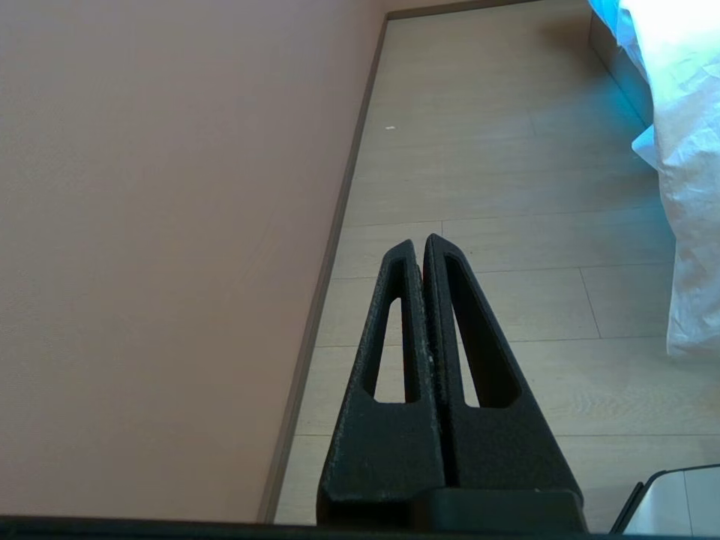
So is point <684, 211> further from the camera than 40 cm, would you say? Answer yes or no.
Yes.
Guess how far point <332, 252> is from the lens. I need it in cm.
116 cm.
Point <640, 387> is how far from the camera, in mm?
807 mm.
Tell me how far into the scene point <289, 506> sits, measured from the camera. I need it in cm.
78 cm.
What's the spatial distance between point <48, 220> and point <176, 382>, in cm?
22 cm.
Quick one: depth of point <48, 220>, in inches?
14 in.
